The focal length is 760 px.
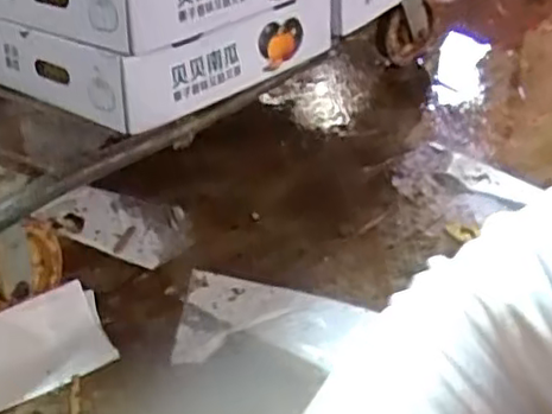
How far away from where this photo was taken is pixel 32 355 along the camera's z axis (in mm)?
718

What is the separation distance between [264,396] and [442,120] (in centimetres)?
61.0

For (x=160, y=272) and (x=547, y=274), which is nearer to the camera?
(x=547, y=274)

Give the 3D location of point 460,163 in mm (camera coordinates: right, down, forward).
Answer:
(247, -60, 1048)

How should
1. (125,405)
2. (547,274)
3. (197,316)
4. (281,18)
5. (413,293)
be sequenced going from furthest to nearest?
(281,18)
(197,316)
(125,405)
(413,293)
(547,274)

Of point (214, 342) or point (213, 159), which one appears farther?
point (213, 159)

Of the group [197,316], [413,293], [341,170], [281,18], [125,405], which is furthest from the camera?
[341,170]

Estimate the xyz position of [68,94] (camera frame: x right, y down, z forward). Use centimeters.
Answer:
(-22.7, -12.3, 81.1)

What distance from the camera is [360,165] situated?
1043 millimetres

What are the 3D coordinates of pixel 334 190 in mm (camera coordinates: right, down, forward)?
(75, -22, 997)

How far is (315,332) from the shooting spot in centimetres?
76.2

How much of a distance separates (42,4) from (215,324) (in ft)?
1.28

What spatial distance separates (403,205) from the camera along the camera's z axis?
3.159ft

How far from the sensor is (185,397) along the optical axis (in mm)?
699

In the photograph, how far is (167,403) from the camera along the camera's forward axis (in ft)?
2.27

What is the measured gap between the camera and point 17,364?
2.327 ft

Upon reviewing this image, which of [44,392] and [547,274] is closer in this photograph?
[547,274]

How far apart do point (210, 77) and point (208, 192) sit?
186 millimetres

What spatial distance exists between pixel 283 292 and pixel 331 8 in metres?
0.38

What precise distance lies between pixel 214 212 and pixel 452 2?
3.125ft

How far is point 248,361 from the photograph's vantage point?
2.402 feet

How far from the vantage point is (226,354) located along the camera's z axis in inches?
28.98

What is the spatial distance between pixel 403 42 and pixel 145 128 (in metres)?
0.60
